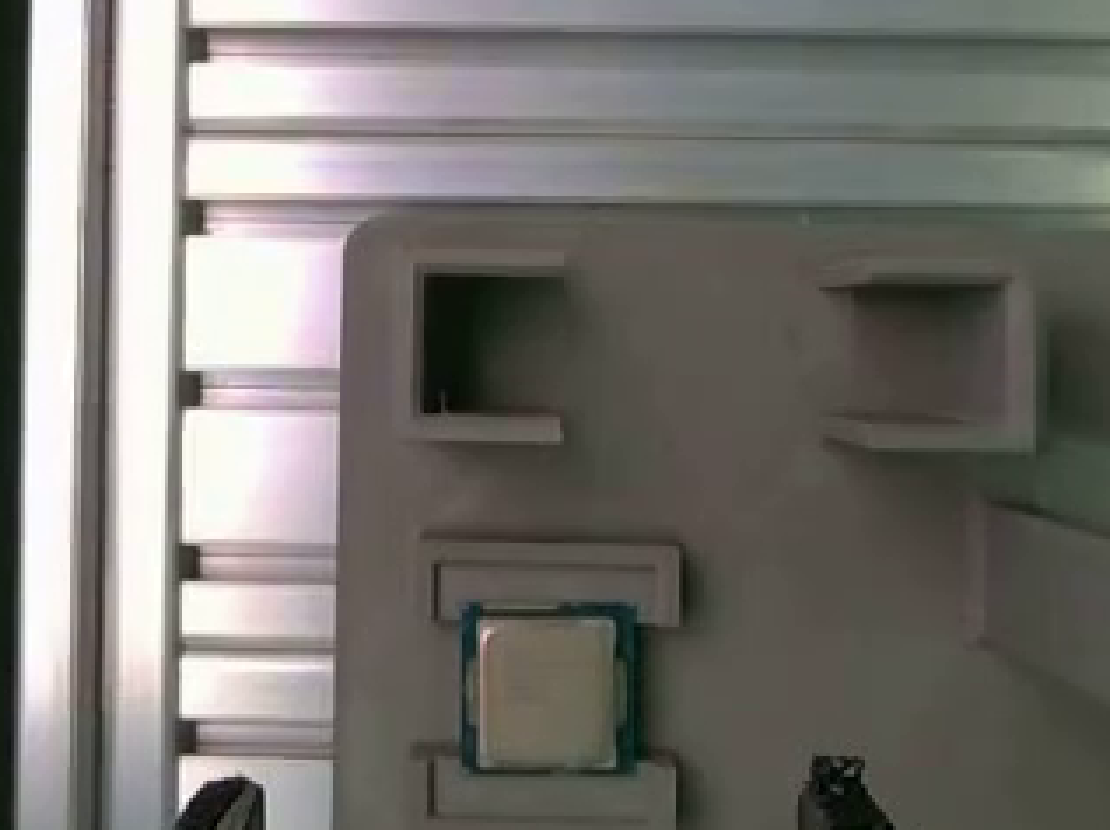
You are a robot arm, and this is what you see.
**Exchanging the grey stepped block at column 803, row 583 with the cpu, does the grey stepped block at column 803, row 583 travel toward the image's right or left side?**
left

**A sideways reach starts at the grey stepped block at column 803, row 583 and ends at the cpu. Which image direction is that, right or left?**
left

